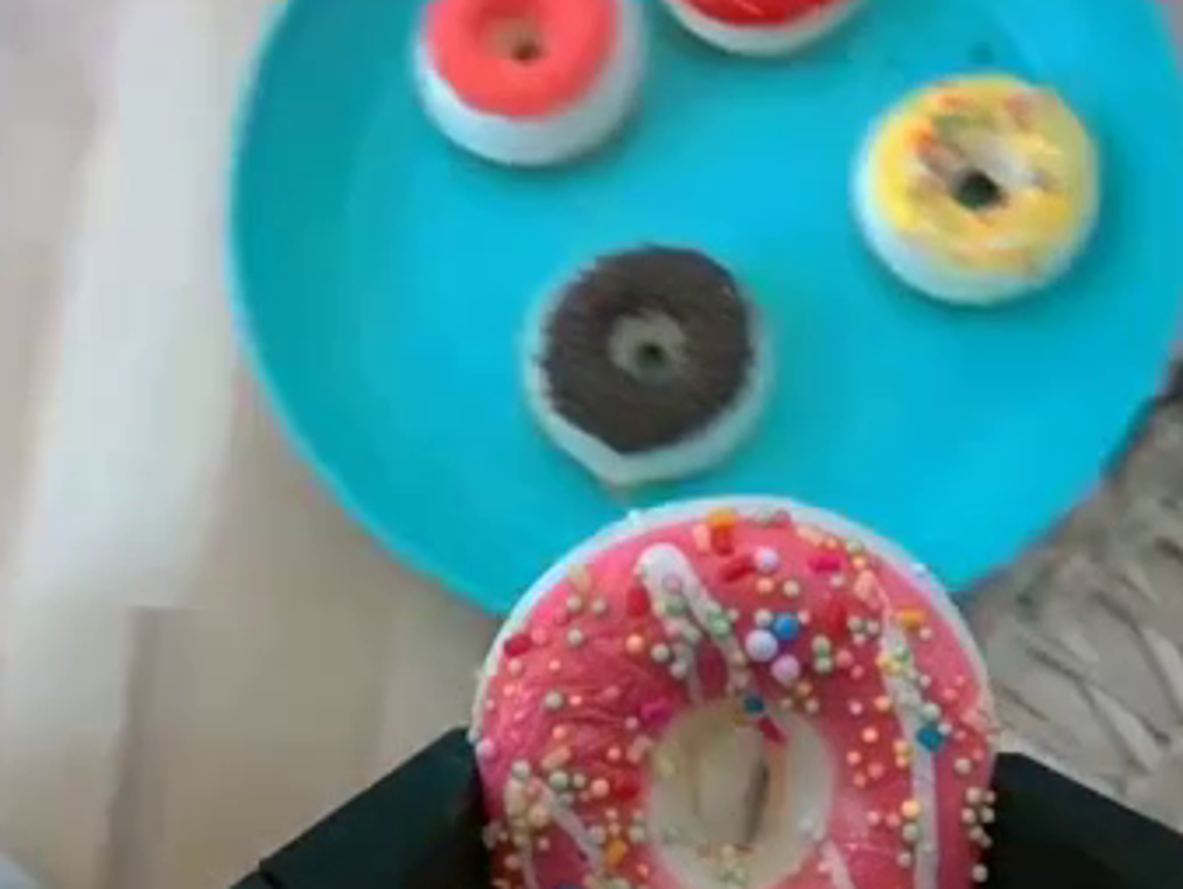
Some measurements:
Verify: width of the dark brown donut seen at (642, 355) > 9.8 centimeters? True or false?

false

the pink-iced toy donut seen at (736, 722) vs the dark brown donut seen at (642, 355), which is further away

the dark brown donut

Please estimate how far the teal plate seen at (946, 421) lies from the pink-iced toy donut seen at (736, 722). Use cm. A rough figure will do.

16 centimeters

